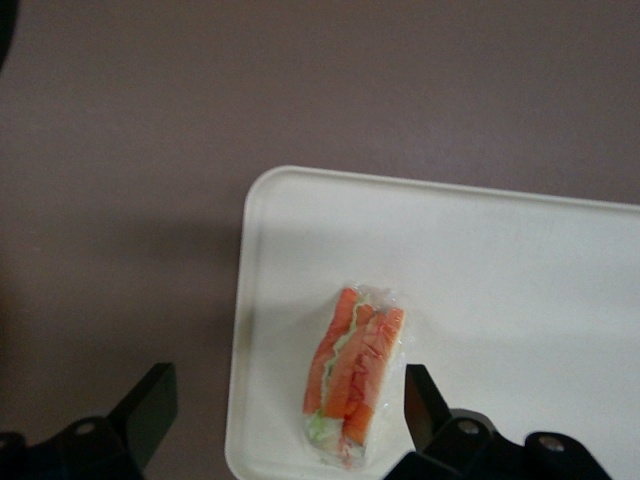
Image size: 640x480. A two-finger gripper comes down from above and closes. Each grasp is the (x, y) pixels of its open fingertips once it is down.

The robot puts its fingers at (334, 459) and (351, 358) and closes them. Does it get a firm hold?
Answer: No

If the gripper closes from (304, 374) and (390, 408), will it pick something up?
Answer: Yes

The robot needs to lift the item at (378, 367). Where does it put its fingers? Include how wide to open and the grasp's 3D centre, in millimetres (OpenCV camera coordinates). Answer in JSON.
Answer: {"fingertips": [[304, 358], [390, 423]], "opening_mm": 79, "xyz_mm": [18, 106, 280]}

